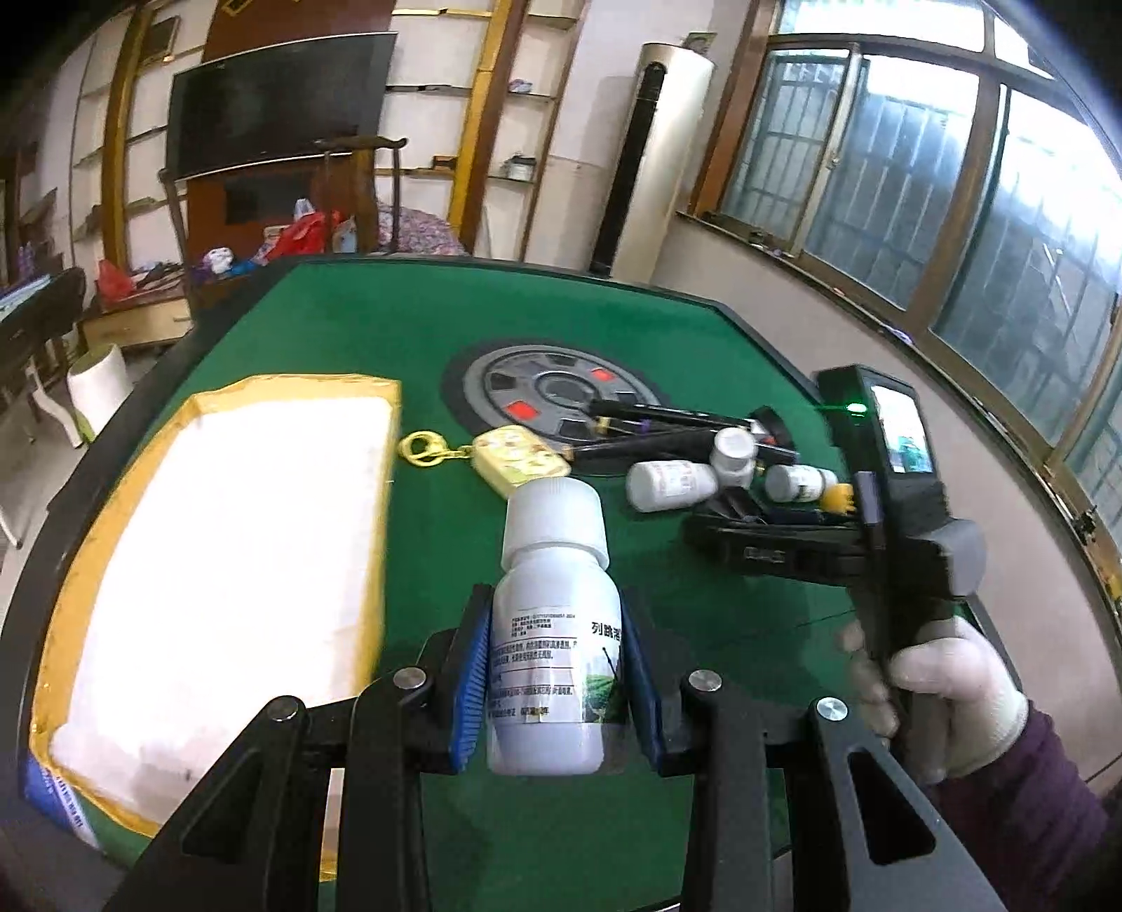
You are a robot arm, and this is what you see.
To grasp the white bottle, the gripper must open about 31 millimetres.
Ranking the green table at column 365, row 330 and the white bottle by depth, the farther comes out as the green table.
